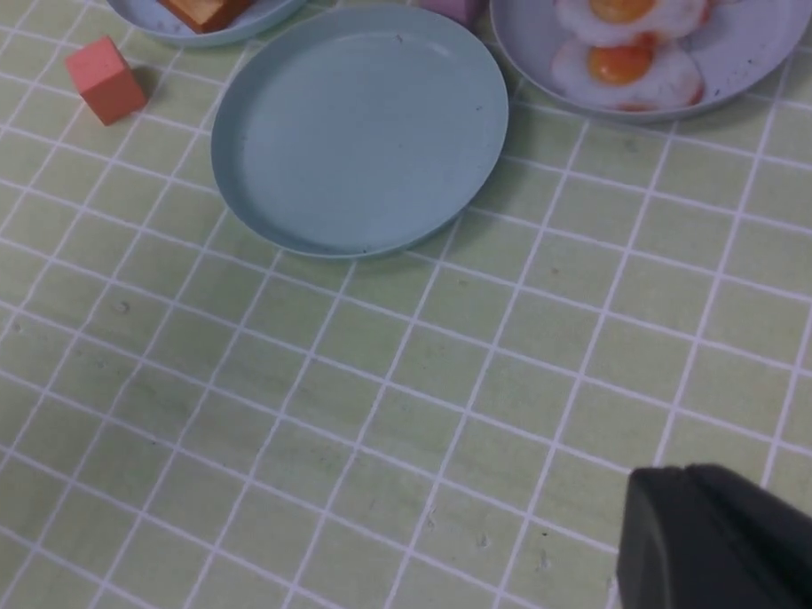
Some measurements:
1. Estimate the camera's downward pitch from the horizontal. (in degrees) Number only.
63
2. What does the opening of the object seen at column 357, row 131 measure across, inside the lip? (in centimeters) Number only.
17.5
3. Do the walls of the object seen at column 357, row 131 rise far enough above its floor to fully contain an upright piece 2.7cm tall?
No.
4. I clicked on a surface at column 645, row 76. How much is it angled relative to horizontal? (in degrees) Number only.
3
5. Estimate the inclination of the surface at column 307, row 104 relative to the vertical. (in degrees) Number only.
88
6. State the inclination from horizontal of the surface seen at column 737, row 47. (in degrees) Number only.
1
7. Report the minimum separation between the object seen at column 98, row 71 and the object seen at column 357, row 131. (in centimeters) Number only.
6.5
